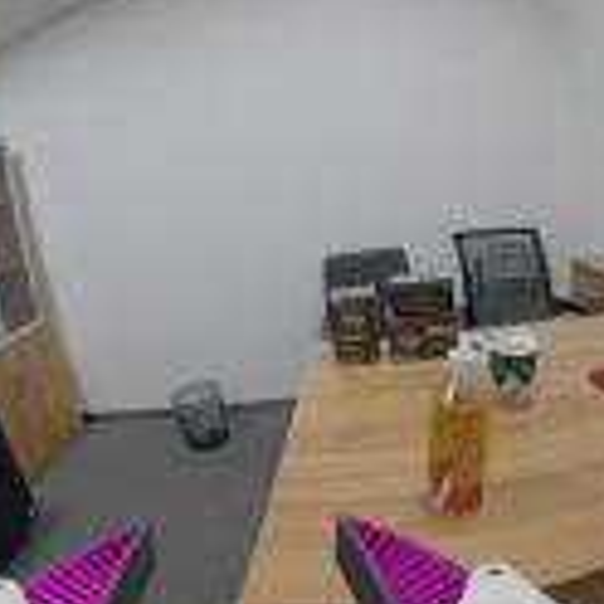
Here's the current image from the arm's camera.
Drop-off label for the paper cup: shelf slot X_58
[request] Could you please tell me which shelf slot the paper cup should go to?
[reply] The paper cup should go to shelf slot X_58.
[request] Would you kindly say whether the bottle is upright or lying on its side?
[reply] It is upright.
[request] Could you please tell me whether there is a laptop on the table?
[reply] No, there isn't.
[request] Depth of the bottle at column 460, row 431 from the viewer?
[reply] 0.41 m
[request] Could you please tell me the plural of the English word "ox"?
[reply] The plural is "oxen".
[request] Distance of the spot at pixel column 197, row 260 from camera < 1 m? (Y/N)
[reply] N
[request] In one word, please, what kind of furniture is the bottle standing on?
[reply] Table
